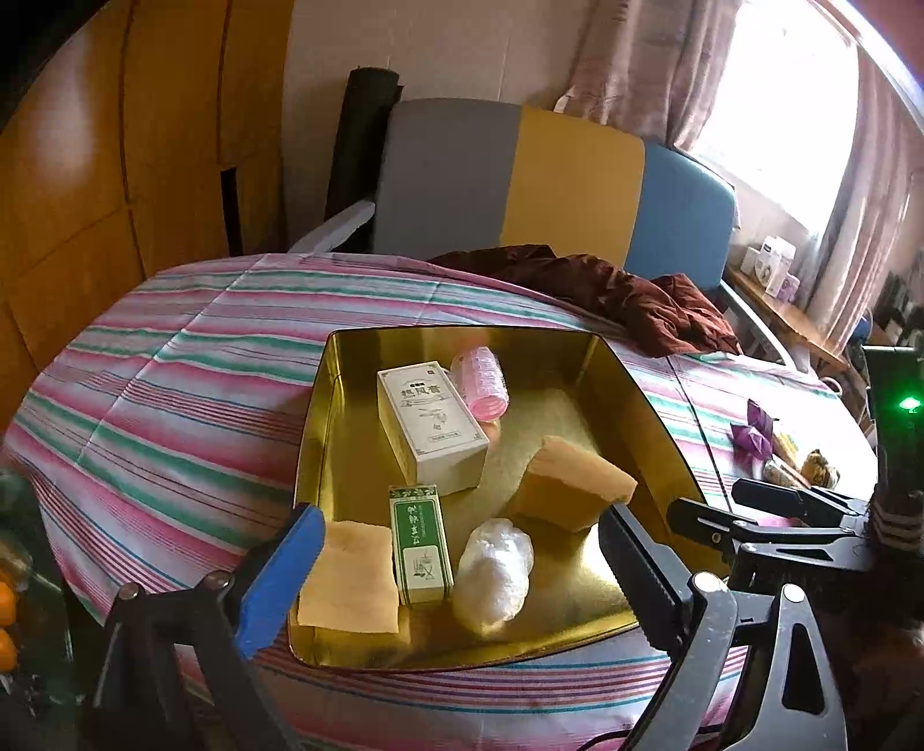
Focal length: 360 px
**In terms of distance to the camera, which is greater: the gold tray at (x=312, y=438) or the pink hair roller at (x=482, y=380)?**
the pink hair roller

**Please report the distance between the lens and the flat sponge at (x=349, y=577). No need to be exact.**
7 in

**Depth reading at the white box at (x=430, y=424)? No need to be exact.**
9 in

